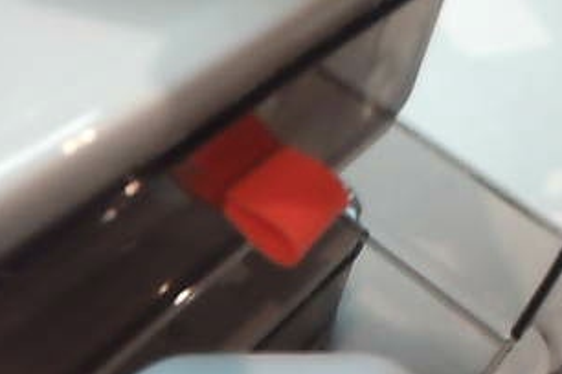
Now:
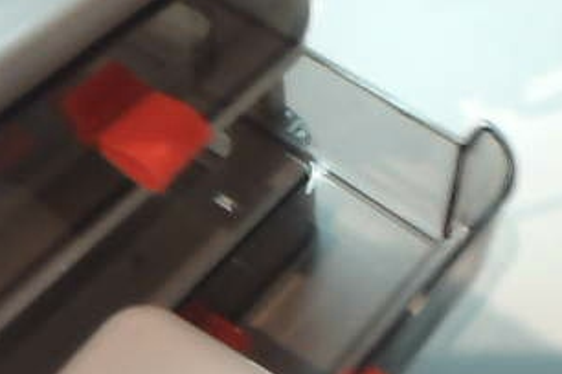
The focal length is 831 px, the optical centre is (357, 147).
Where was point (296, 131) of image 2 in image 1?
[350, 203]
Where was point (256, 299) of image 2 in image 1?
out of view
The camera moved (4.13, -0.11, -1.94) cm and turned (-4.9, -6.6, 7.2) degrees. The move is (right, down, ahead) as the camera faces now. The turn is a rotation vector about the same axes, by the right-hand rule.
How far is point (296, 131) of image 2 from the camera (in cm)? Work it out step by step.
Match in image 1: (350, 203)
Lens distortion: small
With the camera's turn undone = (350, 203) rotated by (4.9, 6.6, -7.2) degrees = (448, 126)
Disparity in x = 448 − 296 = 152 px
Pixels from centre = 448 − 357 = 91 px
Depth = (focal length × move right − pixels from centre × move ahead) / disparity = (831 × 4.13 − 91 × (-1.94)) / 152 = (3432.03 − (-176.54)) / 152 = 3608.57 / 152 = 23.7 cm
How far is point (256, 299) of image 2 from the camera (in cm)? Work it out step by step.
Match in image 1: out of view, so can't triangulate
Depth by eye ≈ 26.9 cm
